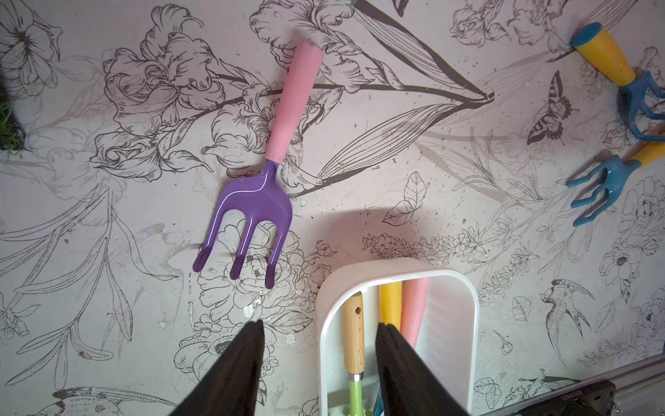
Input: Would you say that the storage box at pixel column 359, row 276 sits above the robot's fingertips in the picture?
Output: Yes.
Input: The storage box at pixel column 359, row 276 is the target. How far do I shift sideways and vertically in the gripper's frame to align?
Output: 3.5 centimetres to the right, then 6.5 centimetres down.
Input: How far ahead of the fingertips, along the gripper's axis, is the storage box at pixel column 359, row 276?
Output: Approx. 10.2 centimetres.
